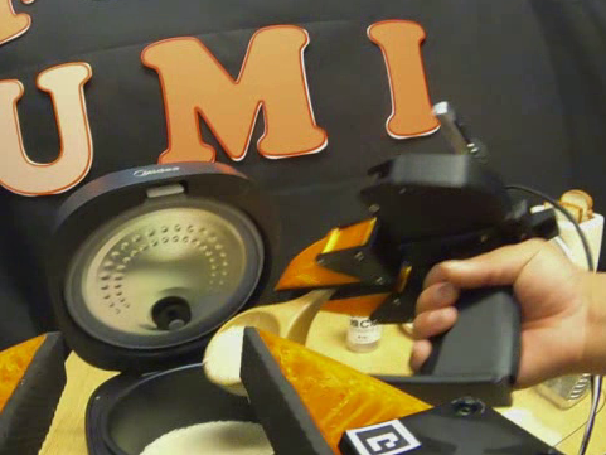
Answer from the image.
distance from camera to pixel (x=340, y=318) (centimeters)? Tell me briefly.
The estimated depth of pixel (x=340, y=318) from the camera is 86.9 centimeters.
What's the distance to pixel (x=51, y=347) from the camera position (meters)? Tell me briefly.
The camera sees pixel (x=51, y=347) at a depth of 0.120 meters.
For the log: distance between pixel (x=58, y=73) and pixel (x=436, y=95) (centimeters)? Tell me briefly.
Measured in 3D, the distance from pixel (x=58, y=73) to pixel (x=436, y=95) is 85.1 centimeters.
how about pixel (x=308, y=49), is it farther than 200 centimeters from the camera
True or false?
False.
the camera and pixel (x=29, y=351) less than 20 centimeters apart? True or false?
True.
